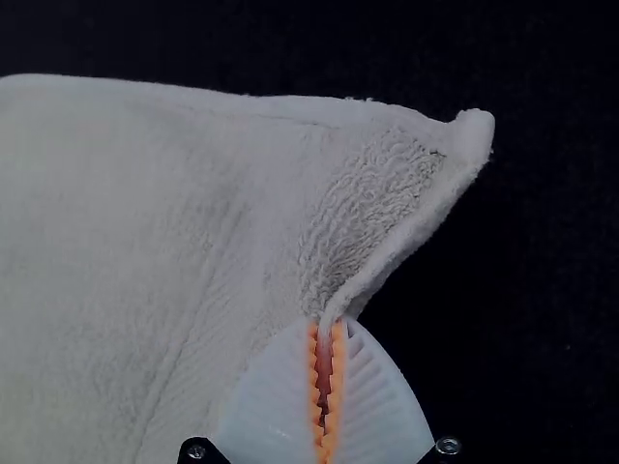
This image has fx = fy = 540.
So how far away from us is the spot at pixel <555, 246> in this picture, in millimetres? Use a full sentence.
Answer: The depth of the spot at pixel <555, 246> is 126 millimetres.
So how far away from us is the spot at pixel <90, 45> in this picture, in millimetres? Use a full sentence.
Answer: The depth of the spot at pixel <90, 45> is 235 millimetres.
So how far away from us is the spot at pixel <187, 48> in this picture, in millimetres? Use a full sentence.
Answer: The depth of the spot at pixel <187, 48> is 203 millimetres.
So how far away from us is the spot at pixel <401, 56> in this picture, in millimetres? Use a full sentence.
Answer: The depth of the spot at pixel <401, 56> is 163 millimetres.
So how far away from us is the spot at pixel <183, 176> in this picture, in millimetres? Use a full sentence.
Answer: The depth of the spot at pixel <183, 176> is 168 millimetres.
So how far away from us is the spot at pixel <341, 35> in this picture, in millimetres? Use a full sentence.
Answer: The depth of the spot at pixel <341, 35> is 176 millimetres.
